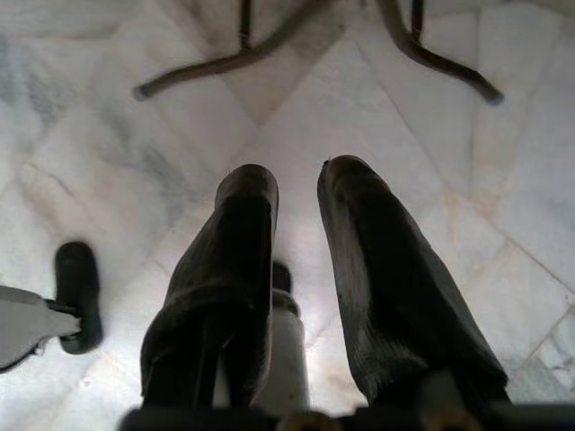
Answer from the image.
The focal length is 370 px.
Input: What distance is pixel (x=484, y=53) from the camera at, in cm?
Output: 67.7 cm
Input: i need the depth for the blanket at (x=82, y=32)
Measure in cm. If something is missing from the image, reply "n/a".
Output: n/a
Input: Where in the image do you see a tiled floor, and how far from the camera (in cm)? If something is missing from the image, reply "n/a".
Output: (x=109, y=135), 65.4 cm
Input: How far into the scene is pixel (x=45, y=211), counting from the camera, in cm?
Output: 64.8 cm
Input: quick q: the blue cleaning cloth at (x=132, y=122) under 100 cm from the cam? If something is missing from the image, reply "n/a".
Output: n/a
